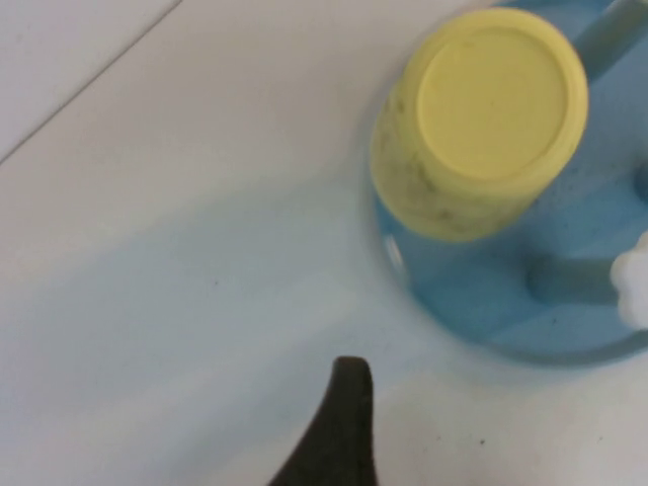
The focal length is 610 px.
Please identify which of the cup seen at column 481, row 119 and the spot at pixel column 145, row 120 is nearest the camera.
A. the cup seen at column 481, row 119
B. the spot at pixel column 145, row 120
A

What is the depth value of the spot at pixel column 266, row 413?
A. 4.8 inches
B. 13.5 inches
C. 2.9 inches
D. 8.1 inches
B

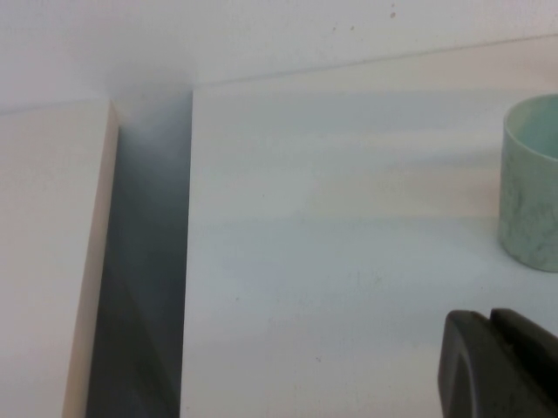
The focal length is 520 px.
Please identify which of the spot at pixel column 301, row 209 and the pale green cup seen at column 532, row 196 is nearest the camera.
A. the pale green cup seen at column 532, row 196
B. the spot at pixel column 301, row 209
A

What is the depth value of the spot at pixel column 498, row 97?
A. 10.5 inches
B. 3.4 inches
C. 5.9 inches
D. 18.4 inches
D

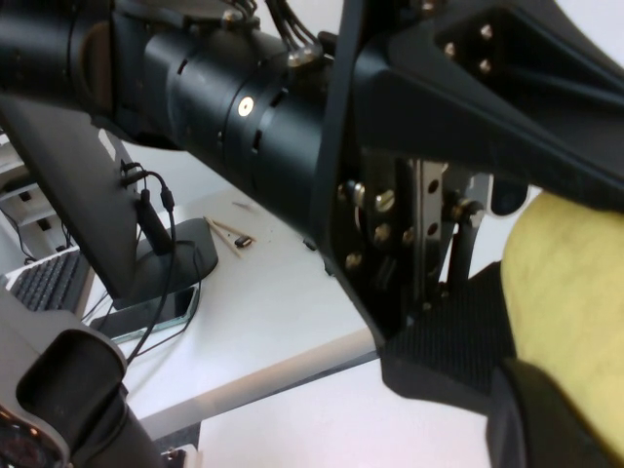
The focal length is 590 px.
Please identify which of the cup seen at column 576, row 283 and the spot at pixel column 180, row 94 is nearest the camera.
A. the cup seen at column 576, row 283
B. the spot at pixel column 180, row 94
A

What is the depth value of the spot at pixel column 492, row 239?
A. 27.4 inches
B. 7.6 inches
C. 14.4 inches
A

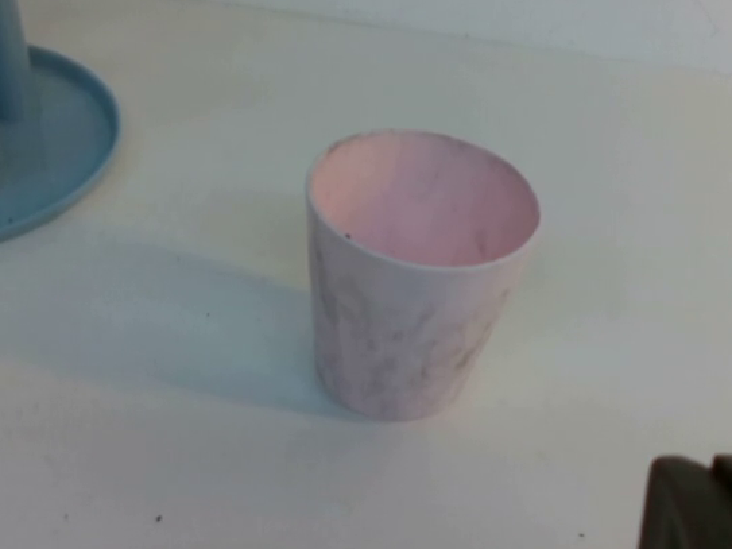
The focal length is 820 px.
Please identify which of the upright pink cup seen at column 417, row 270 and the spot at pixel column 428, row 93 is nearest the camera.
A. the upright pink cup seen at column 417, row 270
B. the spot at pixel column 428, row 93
A

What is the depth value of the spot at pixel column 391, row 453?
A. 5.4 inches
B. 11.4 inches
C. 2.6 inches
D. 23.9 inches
B

